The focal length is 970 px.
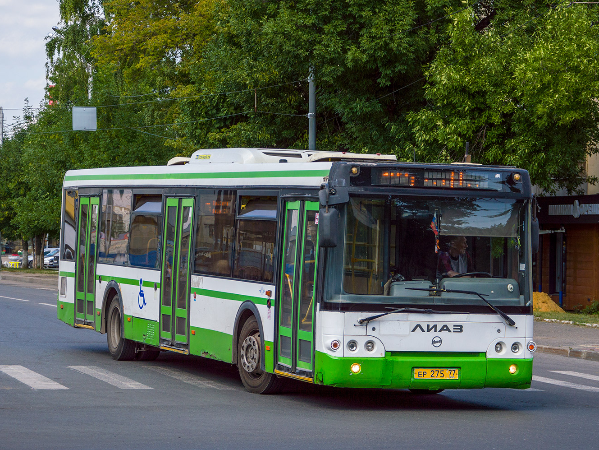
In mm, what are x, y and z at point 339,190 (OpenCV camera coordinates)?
(395, -338, 9566)

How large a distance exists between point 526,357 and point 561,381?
3.48 metres

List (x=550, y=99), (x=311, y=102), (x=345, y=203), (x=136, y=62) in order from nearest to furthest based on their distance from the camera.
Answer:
(x=345, y=203), (x=550, y=99), (x=311, y=102), (x=136, y=62)

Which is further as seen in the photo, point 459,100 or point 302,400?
point 459,100

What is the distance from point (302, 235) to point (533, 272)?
2315cm

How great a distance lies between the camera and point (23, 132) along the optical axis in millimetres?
53739

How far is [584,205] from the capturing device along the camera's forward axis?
28796mm

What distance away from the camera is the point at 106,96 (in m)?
42.2

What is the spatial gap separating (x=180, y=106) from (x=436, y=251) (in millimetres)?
27427

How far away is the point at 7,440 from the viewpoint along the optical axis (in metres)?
8.07

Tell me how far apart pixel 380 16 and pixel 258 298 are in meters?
15.5

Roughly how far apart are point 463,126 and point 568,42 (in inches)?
125

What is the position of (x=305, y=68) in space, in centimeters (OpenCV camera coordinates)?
(17, -425, 2637)

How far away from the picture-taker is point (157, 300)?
1321 centimetres

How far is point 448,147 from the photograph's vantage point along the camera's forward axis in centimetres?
2433

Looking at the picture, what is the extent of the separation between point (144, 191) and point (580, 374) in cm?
690

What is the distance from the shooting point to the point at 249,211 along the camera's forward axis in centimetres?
1136

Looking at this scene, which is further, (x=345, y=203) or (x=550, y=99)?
(x=550, y=99)

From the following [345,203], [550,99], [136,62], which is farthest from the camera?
[136,62]

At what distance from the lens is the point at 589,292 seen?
29.4 metres

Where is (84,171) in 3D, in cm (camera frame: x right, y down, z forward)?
(-354, -88, 1602)

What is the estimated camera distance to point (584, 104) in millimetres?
22893

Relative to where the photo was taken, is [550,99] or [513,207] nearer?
[513,207]
